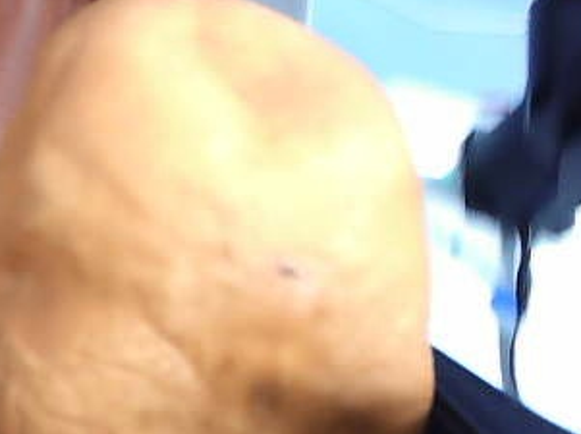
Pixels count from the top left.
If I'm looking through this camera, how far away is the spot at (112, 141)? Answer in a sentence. The range from the camera to the spot at (112, 141) is 0.095 metres.
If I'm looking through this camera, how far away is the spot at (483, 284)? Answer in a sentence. The range from the camera to the spot at (483, 284) is 0.445 metres.
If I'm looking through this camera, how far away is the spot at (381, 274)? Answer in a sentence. The range from the camera to the spot at (381, 274) is 0.100 metres.
